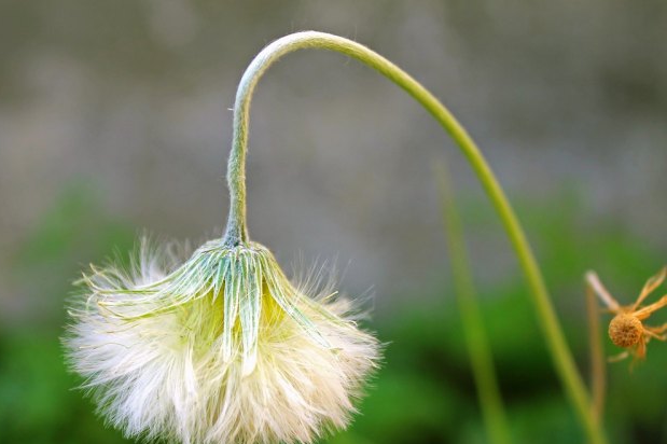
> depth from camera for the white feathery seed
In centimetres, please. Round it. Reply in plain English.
It's 20 cm away.
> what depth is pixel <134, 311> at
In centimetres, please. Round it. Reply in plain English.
Close to 20 cm.
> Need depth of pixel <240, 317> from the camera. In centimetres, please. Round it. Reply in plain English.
About 20 cm.
